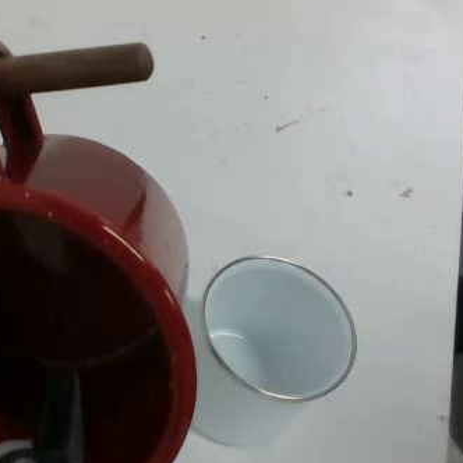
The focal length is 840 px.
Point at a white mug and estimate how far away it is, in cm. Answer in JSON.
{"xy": [274, 335], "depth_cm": 50.0}
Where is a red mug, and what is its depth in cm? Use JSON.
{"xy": [35, 265], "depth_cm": 27.5}
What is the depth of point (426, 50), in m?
0.712
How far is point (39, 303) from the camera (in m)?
0.282
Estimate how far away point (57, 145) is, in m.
0.252
